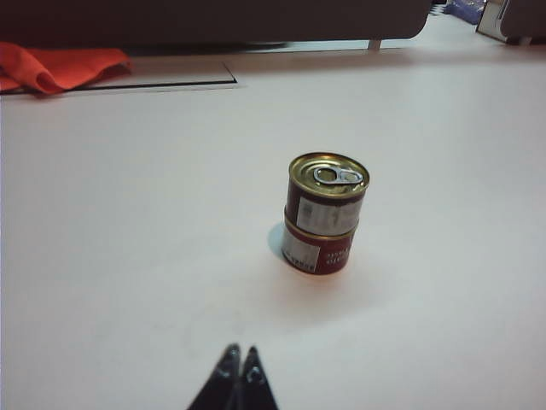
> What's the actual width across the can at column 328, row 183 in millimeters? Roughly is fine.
roughly 48 mm
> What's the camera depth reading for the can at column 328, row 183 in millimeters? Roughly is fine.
The can at column 328, row 183 sits about 249 mm away.
